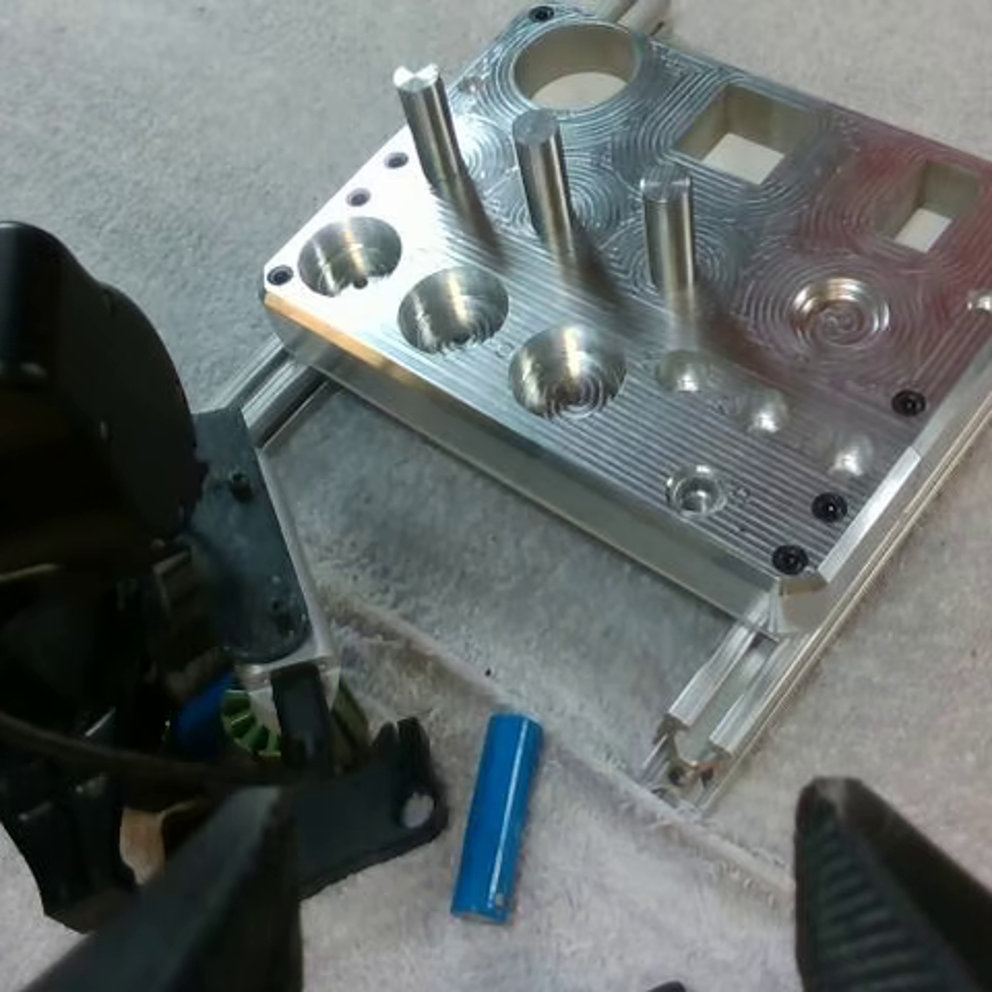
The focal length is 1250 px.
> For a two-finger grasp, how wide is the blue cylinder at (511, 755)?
Around 1.8 cm across.
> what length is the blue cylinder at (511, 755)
Probably 6.4 cm.
